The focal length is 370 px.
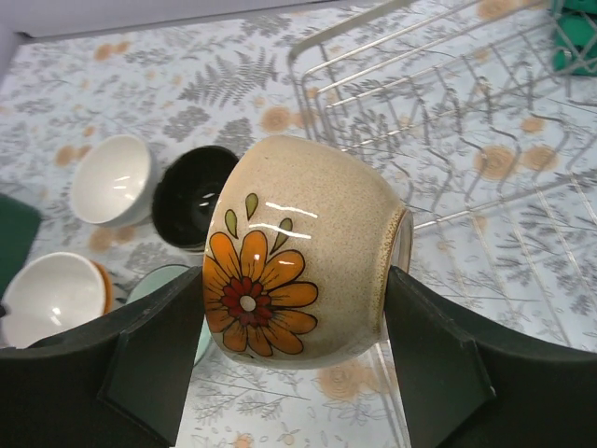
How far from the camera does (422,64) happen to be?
43.2 cm

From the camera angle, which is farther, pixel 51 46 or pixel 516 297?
pixel 51 46

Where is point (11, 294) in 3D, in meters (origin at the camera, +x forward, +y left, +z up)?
(0.399, 0.316, -0.073)

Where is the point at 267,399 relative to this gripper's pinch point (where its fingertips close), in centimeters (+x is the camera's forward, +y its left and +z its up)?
(21.5, 3.0, -15.1)

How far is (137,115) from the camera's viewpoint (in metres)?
0.55

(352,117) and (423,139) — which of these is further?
(352,117)

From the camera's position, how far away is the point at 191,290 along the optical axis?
12.5 cm

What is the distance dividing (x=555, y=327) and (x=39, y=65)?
0.89m

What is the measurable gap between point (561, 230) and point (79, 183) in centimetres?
53.5

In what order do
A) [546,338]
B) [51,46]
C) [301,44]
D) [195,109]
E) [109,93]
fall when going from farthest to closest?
[51,46] > [109,93] > [195,109] > [301,44] > [546,338]

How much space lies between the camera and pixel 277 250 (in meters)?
0.12

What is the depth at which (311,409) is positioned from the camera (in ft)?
1.15

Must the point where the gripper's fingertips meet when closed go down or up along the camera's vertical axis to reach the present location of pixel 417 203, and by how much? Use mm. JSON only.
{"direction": "up", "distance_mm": 44}

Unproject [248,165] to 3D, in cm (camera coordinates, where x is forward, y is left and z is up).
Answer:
(13.8, 1.9, 2.4)

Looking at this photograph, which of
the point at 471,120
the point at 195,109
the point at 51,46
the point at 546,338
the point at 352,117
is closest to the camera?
the point at 546,338

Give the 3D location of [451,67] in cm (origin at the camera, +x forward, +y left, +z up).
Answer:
(41.9, -17.5, 18.5)

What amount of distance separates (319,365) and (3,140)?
2.478 feet

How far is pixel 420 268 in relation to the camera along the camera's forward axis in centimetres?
36.0

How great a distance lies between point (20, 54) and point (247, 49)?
1.674ft

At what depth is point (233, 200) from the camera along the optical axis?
0.13m

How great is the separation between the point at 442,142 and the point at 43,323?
19.51 inches

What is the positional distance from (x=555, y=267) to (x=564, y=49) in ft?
0.75

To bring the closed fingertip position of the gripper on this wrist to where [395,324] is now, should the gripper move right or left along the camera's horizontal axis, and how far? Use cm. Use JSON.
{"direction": "right", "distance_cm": 3.6}

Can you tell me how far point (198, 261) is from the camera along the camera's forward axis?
1.437 feet

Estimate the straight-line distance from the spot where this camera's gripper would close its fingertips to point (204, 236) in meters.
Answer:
0.26

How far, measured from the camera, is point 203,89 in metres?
0.53

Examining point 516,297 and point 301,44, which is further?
point 301,44
